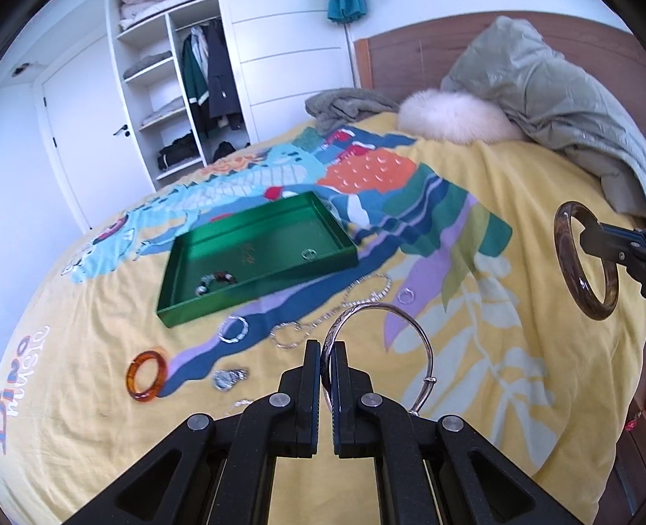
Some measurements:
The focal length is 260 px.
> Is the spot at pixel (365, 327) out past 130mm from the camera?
yes
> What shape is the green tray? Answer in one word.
Rectangular
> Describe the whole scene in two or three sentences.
A bed with a colourful patterned yellow cover has a tray and several pieces of jewellery lying on it. Black gripper jaws in the foreground hold a shiny bangle, and another gripper at the right holds a dark brown one. Behind the bed are a white door and an open wardrobe with shelves and hanging clothes.
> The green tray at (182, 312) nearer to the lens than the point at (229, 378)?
no
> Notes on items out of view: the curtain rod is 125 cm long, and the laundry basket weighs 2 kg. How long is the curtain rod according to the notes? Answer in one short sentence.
The curtain rod is 125 cm long.
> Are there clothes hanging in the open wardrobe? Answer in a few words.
Yes, there are.
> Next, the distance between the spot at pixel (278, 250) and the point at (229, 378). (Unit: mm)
230mm
